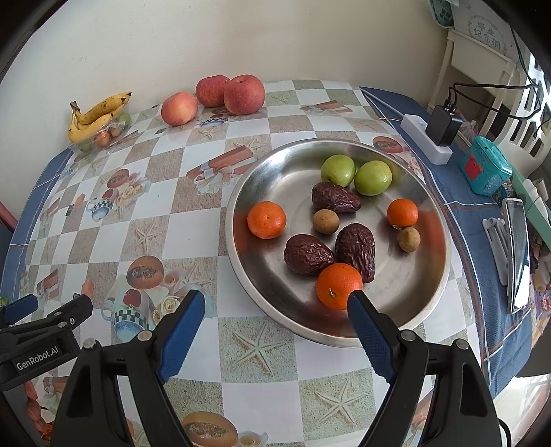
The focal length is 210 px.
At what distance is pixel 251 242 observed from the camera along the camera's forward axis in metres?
0.198

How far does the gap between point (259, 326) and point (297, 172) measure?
0.582ft

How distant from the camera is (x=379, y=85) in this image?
0.397 m

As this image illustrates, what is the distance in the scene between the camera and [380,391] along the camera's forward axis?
13.3cm

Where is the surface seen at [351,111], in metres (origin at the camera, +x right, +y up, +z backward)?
(0.147, 0.241, -0.335)

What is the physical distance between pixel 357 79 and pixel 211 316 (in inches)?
22.86

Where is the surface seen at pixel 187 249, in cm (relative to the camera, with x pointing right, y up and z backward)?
(-9.2, -1.4, -21.0)

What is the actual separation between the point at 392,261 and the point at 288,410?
0.174 meters

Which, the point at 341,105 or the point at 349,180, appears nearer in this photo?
the point at 349,180

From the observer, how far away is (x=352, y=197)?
0.690 ft

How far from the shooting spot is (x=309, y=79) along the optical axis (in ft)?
1.315

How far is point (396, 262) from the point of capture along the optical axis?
7.57 inches

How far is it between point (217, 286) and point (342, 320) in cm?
11.8

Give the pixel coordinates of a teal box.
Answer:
(484, 170)

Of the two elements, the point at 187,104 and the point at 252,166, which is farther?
the point at 187,104

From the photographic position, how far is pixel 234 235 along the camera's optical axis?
0.590 ft

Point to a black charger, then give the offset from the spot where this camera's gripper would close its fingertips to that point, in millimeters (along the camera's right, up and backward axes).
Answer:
(437, 137), offset (266, 199, -111)

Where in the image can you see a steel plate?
[406,275]

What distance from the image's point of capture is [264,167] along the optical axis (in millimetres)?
223

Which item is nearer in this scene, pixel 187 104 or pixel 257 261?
pixel 257 261

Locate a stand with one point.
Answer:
(497,247)
